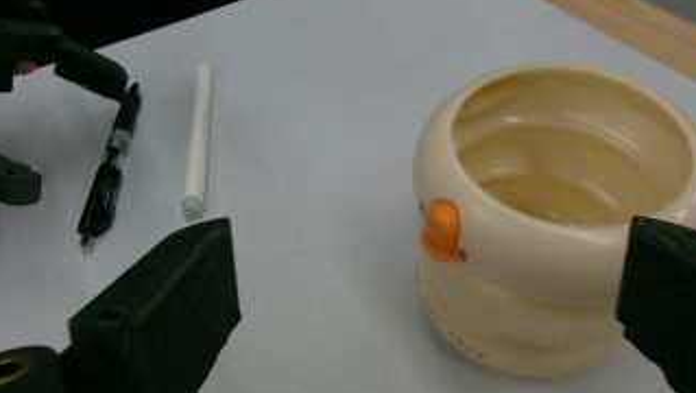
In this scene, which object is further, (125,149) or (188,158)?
(125,149)

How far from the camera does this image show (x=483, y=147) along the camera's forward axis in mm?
204

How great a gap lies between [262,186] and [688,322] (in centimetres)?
24.7

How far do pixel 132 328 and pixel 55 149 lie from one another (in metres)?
0.332

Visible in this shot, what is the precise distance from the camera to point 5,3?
290 millimetres

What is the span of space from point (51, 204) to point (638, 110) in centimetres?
32.7

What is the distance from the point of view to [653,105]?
0.573 feet

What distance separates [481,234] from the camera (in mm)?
145

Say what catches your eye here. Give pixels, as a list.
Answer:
- cup [561, 219]

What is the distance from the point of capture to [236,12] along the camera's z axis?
1.448 feet

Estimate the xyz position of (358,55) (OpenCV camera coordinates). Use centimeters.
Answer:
(0.9, -11.0, 37.3)

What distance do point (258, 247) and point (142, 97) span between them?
18.2cm

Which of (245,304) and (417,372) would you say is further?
(245,304)

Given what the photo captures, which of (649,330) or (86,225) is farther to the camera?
(86,225)

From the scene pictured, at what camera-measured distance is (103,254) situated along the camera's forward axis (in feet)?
0.906

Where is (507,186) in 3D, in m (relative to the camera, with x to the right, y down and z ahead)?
(0.073, -0.004, 0.212)

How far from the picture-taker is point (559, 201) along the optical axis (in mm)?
209

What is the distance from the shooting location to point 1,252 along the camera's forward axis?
28.7 centimetres
